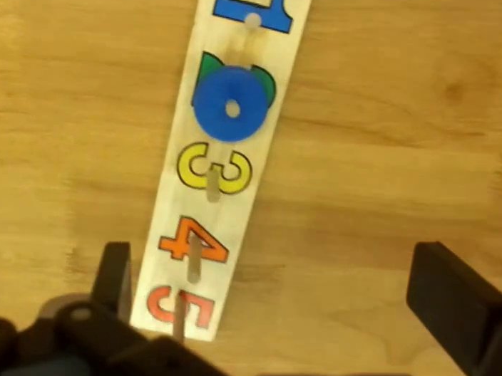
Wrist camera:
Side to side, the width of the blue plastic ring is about 1.5 in.
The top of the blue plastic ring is 0.8 in above the table.
